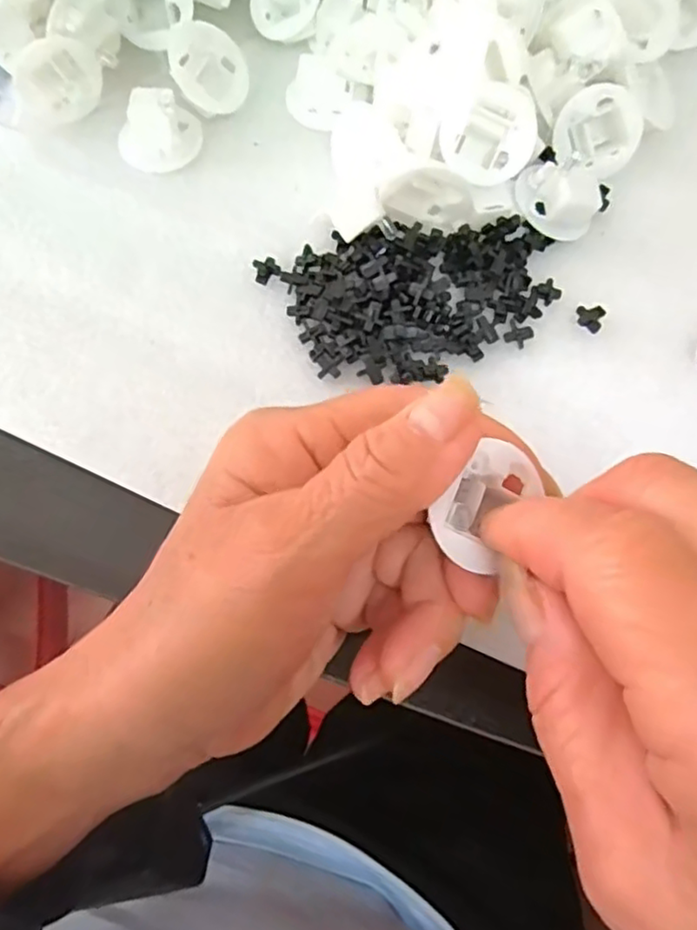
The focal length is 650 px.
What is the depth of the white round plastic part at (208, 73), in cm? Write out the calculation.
Edges: (208, 23), (208, 115)
Real span ≈ 3.7 cm
Span in the image = 115 - 23 = 92 px
Distance = focal length × real span / span in the image = 650 × 3.7 / 92 = 26.1 cm
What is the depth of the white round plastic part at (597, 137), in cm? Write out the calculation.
Edges: (601, 83), (601, 181)
Real span ≈ 3.8 cm
Span in the image = 181 - 83 = 98 px
Distance = focal length × real span / span in the image = 650 × 3.8 / 98 = 25.2 cm
